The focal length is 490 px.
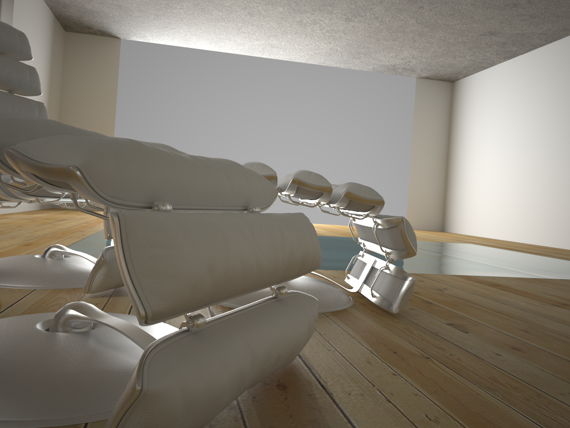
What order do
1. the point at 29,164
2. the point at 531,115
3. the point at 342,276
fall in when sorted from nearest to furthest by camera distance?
the point at 29,164
the point at 342,276
the point at 531,115

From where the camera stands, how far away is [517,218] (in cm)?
634

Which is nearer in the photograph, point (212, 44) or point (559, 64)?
point (559, 64)

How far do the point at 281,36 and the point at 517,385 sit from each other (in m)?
6.02

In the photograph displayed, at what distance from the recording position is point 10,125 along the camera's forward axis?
66 centimetres

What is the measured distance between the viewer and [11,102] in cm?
187

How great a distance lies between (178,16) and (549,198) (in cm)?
492

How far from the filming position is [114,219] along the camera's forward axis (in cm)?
53

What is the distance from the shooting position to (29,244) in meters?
2.59

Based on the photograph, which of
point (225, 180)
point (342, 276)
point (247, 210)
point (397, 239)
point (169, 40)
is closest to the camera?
point (225, 180)

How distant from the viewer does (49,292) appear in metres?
1.49

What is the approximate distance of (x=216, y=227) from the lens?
2.07 ft

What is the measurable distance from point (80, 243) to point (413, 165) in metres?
6.15

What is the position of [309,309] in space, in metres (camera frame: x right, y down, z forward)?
(0.05, 0.21, 0.96)

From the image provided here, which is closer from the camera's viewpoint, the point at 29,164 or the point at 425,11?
the point at 29,164

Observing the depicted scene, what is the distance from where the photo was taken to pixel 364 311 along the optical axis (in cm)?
152

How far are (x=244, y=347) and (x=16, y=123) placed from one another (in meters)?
0.44

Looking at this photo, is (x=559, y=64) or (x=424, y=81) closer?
(x=559, y=64)

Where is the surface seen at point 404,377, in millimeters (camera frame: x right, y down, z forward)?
(231, 343, 954)

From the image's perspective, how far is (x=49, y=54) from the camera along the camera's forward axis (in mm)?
6118

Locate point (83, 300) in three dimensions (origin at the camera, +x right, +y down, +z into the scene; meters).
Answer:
(-0.58, 0.29, 1.41)

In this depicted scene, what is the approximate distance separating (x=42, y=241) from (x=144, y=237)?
2561 millimetres

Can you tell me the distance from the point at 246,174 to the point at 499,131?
6.69 metres
